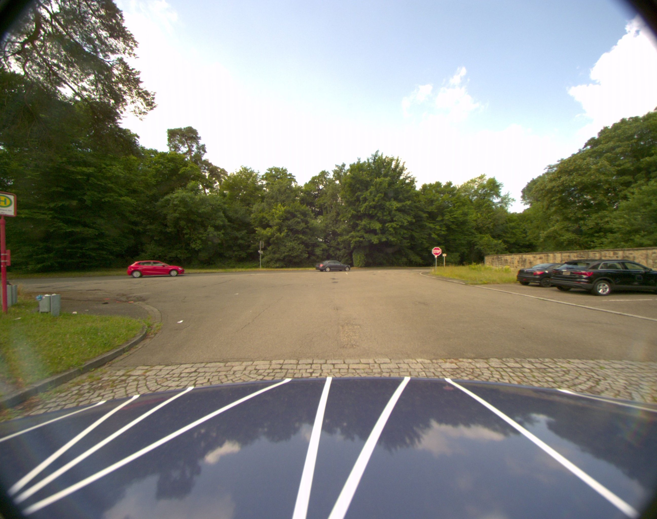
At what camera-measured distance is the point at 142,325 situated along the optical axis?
621 cm

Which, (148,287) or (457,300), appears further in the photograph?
(148,287)

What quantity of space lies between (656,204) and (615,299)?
2284cm

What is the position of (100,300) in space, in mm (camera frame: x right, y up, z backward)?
(-10452, -1765, -10525)

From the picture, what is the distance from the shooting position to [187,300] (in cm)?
1052

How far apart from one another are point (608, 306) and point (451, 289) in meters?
5.67

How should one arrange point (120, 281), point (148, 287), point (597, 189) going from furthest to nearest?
point (597, 189) > point (120, 281) > point (148, 287)

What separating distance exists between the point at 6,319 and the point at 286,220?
36044 millimetres

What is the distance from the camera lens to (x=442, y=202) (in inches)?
1589

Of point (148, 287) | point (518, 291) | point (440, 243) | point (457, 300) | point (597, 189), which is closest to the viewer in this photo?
point (457, 300)

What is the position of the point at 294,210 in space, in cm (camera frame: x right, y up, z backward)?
(-591, 867, -3892)

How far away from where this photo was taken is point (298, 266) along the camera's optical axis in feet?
130

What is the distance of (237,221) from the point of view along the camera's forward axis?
3925cm

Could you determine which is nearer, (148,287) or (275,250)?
(148,287)

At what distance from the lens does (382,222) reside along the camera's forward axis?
37226 mm

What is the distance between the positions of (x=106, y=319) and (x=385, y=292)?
10.3m

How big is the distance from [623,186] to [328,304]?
1927 inches

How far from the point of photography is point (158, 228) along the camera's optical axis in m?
31.4

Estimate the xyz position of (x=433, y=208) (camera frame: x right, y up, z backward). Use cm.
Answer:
(1878, 967, -4185)

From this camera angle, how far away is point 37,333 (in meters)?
5.16

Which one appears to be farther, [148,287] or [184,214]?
[184,214]

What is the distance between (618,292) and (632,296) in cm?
124

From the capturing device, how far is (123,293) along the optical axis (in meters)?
12.8
